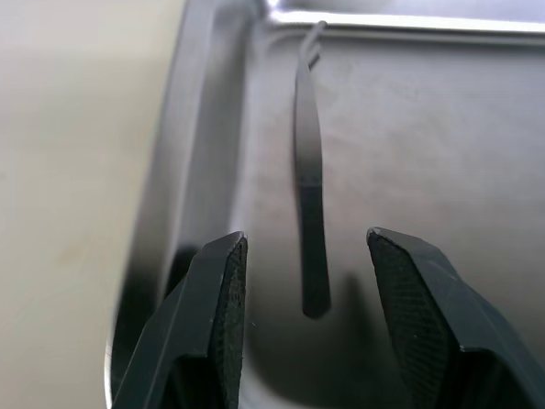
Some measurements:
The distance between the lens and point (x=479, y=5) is 193 mm.
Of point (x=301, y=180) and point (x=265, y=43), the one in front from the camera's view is point (x=301, y=180).
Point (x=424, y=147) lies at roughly 159 mm from the camera.
